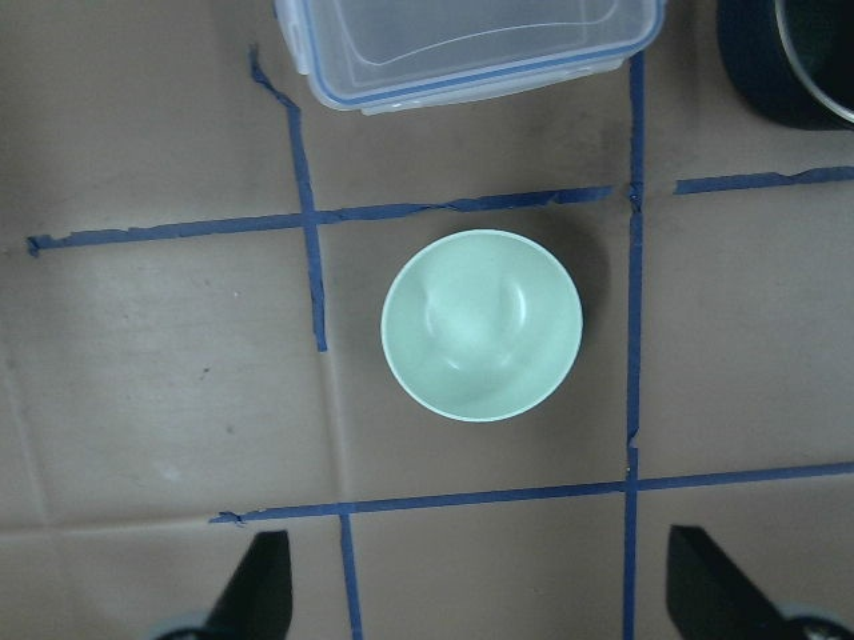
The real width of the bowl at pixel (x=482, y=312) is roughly 13.8 cm.
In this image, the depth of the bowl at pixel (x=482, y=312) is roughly 43.8 cm.
